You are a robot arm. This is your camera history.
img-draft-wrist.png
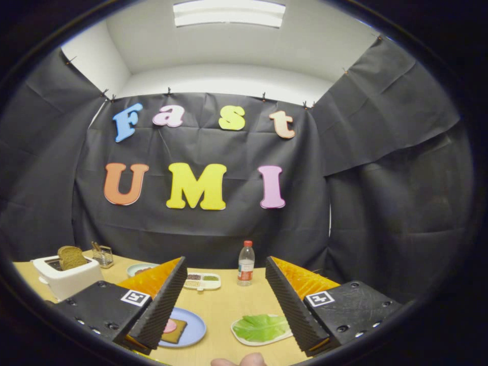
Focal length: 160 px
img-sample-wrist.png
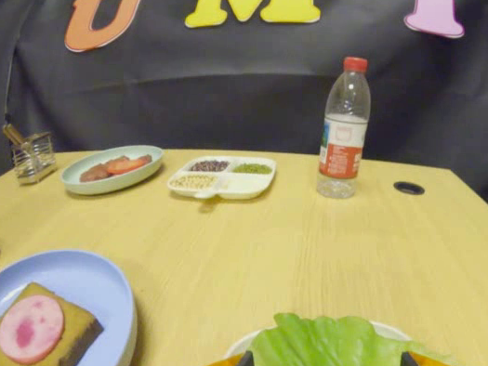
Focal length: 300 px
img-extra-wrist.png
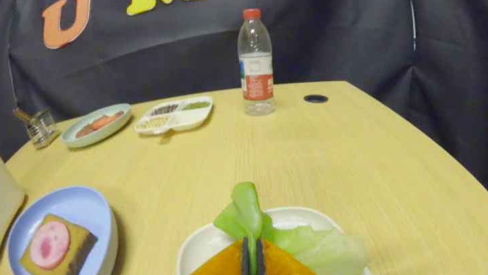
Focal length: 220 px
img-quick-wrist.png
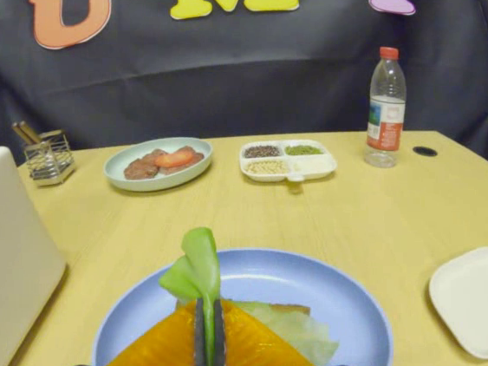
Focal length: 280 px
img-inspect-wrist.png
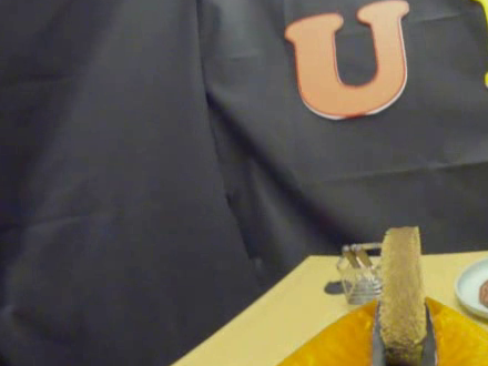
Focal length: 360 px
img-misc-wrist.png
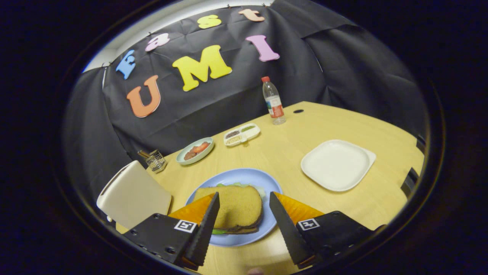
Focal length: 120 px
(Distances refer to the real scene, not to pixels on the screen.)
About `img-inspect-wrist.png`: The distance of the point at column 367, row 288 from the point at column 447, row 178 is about 364 mm.
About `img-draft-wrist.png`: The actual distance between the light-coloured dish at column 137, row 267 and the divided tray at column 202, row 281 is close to 316 mm.
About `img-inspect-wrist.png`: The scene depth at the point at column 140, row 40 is 785 mm.
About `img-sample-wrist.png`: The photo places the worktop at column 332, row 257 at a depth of 296 mm.
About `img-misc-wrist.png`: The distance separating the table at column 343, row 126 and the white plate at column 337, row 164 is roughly 235 mm.
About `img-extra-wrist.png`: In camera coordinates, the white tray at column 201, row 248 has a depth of 170 mm.
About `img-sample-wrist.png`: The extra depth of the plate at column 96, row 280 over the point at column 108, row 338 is 68 mm.
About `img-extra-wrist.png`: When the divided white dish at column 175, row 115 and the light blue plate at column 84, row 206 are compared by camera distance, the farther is the divided white dish.
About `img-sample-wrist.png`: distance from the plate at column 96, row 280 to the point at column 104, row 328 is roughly 67 mm
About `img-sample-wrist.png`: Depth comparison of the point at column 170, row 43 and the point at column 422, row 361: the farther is the point at column 170, row 43.
